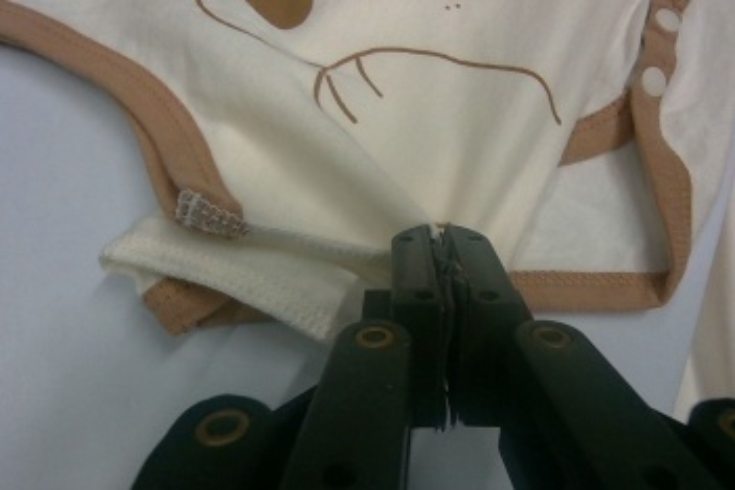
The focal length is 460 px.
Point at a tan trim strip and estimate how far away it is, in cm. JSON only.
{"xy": [604, 130], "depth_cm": 13.2}
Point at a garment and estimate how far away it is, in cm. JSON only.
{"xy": [342, 122], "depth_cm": 12.2}
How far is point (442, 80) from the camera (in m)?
0.13
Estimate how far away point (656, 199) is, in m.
0.12
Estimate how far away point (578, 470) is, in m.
0.05
